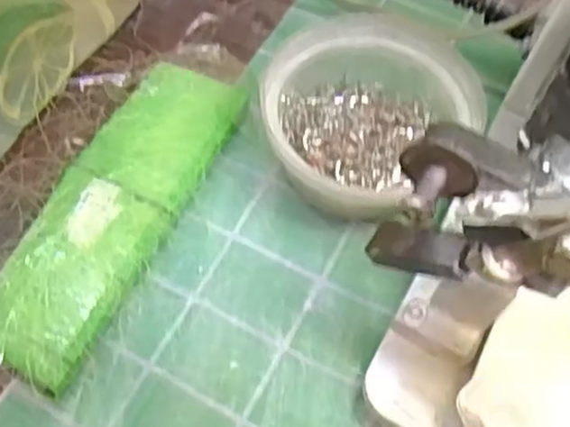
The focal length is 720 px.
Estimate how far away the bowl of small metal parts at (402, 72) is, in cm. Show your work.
Opposite edges: (261, 115), (486, 115)
Real size ≈ 11.1 cm
Apparent size = 486 - 261 = 225 px
Depth = focal length × real size / apparent size = 720 × 11.1 / 225 = 35.5 cm
